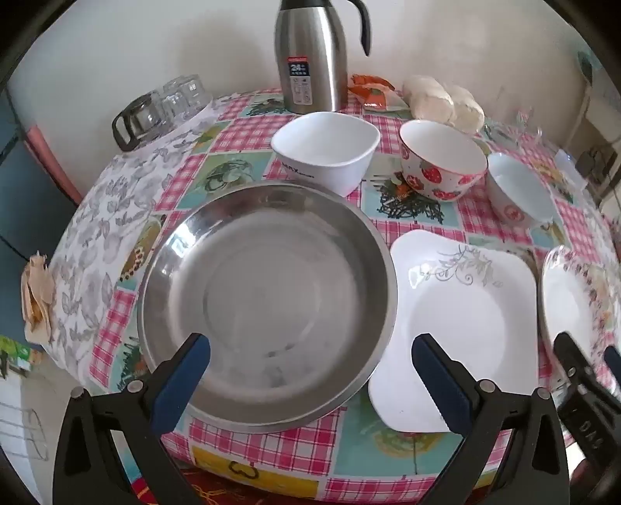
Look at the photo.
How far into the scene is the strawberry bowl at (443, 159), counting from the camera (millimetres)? 252 mm
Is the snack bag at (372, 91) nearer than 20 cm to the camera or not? No
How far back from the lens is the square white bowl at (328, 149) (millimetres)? 287 mm
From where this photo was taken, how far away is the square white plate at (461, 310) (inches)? 7.2 in
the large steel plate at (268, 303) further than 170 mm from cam Yes
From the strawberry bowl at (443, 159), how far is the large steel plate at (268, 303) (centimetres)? 27.5 cm
